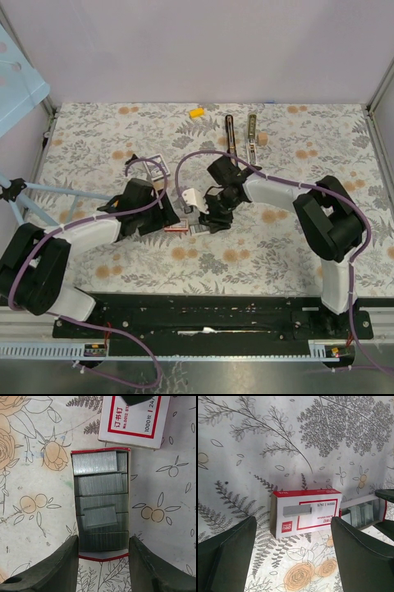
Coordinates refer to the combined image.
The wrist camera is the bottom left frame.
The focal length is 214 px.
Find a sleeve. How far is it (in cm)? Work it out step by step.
Position in the image: (134, 418)
Edge pixels: (102, 413), (165, 421)
Apparent span = √((165 - 102)² + (421 - 413)²) = 64 px
Real span ≈ 3.7 cm
Distance from the camera = focal length × real span / apparent span = 214 × 3.7 / 64 = 12.4 cm
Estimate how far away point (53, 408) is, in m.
0.13
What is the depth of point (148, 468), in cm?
14.2
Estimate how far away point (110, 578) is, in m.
0.16
